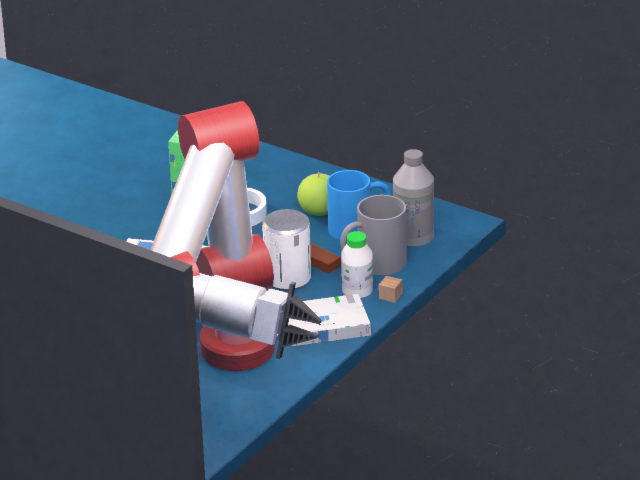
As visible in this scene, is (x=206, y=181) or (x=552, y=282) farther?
(x=552, y=282)

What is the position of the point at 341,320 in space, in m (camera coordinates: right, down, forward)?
(0.033, 0.124, 3.938)

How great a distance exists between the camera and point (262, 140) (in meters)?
6.260

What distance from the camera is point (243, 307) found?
11.612 ft

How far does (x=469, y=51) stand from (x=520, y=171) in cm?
62.1

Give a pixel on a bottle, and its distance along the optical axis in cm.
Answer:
(357,266), 400.0 cm

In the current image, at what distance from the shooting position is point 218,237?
378.2 cm

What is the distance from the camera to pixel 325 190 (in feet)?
13.790

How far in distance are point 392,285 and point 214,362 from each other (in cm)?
32.7

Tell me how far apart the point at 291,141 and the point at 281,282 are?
2.229 m

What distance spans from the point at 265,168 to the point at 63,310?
860 mm

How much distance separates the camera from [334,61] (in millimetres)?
6597

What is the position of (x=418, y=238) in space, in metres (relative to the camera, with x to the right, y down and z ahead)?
(0.160, -0.002, 4.150)

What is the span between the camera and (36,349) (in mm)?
3668

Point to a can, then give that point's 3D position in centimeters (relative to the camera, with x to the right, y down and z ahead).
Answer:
(288, 247), at (-4.9, 1.2, 400.9)

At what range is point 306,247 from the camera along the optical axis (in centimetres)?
402.9

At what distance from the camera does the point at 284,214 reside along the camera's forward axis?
13.253 feet

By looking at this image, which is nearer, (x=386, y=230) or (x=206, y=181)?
(x=206, y=181)

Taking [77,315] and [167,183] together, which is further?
[167,183]
